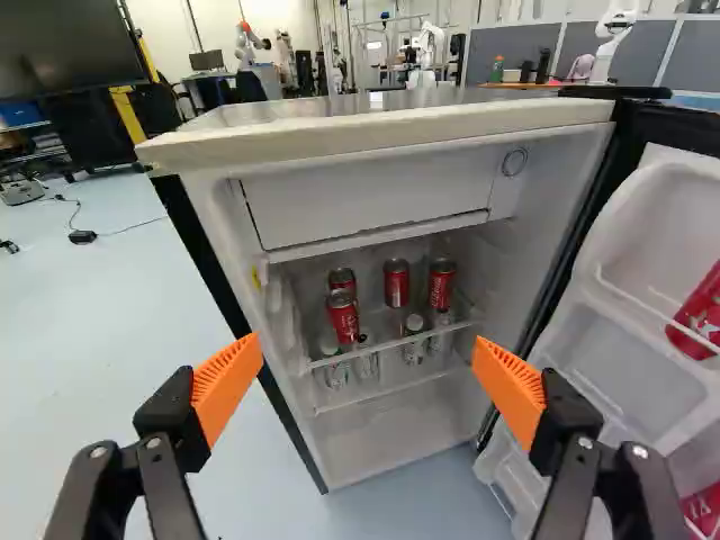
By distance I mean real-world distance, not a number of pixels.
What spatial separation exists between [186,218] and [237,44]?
6375mm

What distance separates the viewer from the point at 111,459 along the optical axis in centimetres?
9.4

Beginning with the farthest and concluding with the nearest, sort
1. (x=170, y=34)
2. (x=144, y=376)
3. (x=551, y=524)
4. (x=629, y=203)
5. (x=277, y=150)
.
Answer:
(x=170, y=34) → (x=144, y=376) → (x=629, y=203) → (x=277, y=150) → (x=551, y=524)

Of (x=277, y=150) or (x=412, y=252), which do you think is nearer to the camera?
(x=277, y=150)

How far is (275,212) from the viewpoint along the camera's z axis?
0.315 meters

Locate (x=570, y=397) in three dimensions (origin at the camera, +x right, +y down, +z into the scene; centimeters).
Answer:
(8.9, 5.1, 12.0)

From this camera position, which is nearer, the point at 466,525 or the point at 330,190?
the point at 330,190

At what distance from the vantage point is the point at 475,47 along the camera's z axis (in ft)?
8.251

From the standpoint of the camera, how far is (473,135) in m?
0.245

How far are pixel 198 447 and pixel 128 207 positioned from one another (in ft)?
10.590

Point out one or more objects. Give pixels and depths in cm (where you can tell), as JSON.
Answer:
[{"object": "shelf", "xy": [388, 344]}, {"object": "fridge", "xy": [361, 132], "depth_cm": 21.7}]

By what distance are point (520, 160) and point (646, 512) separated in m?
0.399

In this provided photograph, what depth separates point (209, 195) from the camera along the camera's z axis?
216 millimetres

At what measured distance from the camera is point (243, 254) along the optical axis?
28.4cm

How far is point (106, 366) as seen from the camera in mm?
1005

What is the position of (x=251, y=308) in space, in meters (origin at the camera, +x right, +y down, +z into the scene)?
(-0.133, 0.028, 0.293)

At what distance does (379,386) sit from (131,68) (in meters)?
3.867

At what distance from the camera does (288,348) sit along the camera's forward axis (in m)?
0.441
